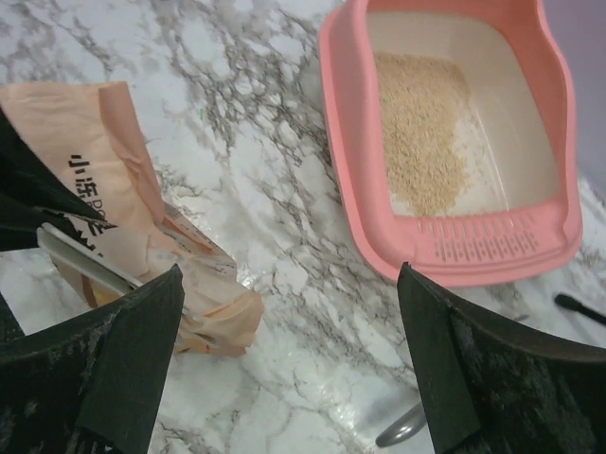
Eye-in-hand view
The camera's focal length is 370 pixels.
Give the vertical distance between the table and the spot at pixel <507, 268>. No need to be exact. 3 inches
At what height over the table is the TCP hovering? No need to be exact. 11 inches
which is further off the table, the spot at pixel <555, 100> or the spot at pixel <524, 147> The spot at pixel <555, 100>
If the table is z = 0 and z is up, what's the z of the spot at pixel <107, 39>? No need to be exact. 0 inches
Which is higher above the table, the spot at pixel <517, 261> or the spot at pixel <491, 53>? The spot at pixel <517, 261>
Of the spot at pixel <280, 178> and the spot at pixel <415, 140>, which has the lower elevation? The spot at pixel <280, 178>
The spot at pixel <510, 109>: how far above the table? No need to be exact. 2 inches
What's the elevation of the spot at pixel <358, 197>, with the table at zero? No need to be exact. 4 inches
